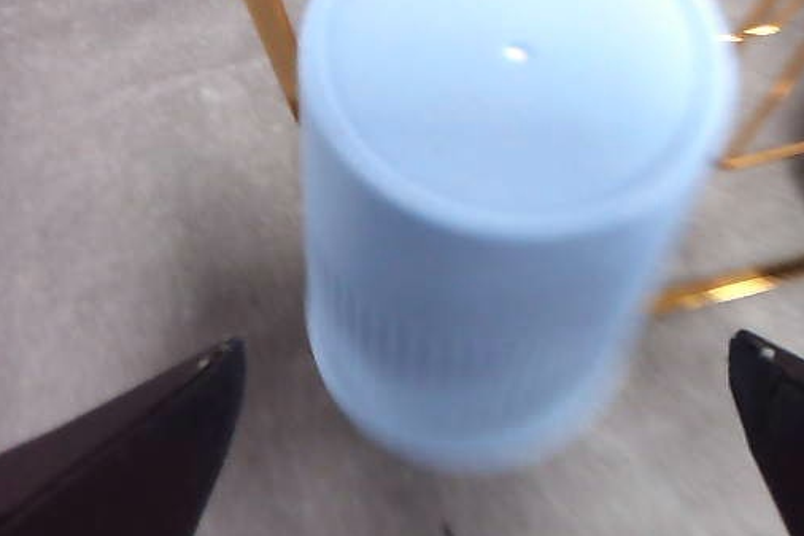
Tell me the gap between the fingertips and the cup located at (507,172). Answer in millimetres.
51 millimetres
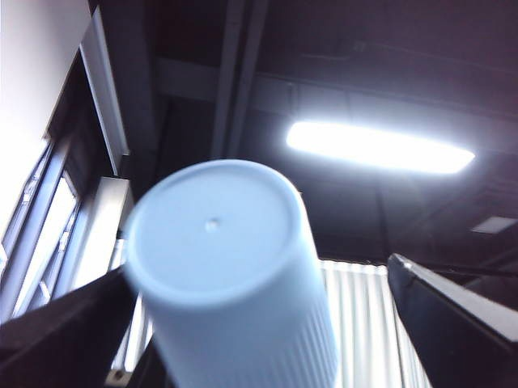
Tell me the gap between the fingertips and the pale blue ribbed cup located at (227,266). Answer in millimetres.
42 millimetres
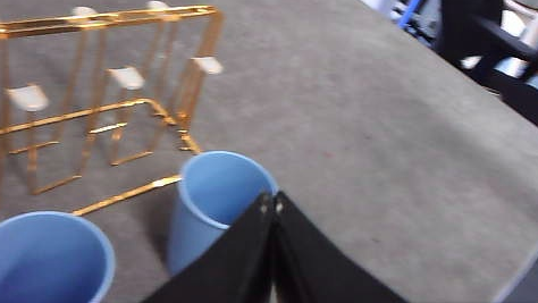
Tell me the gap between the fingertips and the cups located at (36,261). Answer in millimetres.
283 millimetres
